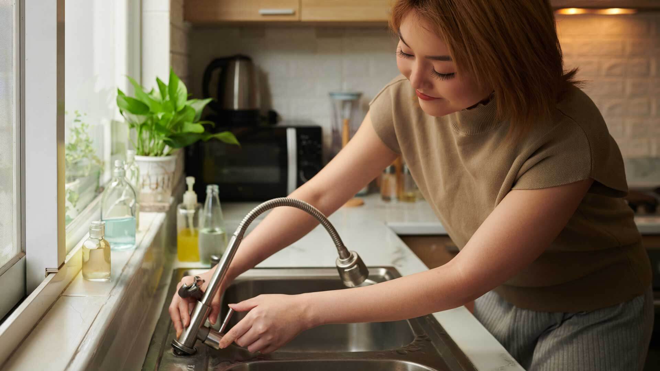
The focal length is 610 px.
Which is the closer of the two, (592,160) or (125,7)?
(592,160)

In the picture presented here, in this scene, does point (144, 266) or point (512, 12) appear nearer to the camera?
point (512, 12)

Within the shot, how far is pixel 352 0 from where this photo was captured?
2.36m

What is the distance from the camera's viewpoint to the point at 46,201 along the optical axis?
91cm

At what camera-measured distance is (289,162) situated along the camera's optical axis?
7.70 feet

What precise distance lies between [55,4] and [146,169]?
31.2 inches

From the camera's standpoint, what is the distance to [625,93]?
2.73 metres

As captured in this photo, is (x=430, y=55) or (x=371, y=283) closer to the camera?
(x=430, y=55)

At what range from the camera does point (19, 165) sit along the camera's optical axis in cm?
90

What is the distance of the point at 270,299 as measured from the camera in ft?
2.96

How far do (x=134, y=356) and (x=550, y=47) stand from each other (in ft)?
2.63

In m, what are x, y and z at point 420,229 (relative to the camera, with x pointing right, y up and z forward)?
(0.31, -0.15, 2.11)

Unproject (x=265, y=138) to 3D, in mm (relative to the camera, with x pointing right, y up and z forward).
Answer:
(-248, 180, 2334)

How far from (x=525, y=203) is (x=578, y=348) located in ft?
1.39

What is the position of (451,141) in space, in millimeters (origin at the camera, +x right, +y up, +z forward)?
(227, 82, 1128)

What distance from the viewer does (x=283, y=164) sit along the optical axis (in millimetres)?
2350

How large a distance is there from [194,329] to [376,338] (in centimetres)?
48

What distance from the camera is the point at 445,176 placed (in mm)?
1138

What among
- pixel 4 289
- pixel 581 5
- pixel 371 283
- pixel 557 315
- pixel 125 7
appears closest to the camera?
pixel 4 289

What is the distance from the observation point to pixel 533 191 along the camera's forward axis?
886mm

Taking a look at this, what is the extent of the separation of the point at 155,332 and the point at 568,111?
2.55 ft

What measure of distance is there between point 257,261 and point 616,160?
65 centimetres

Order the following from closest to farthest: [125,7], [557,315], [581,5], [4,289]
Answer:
[4,289]
[557,315]
[125,7]
[581,5]
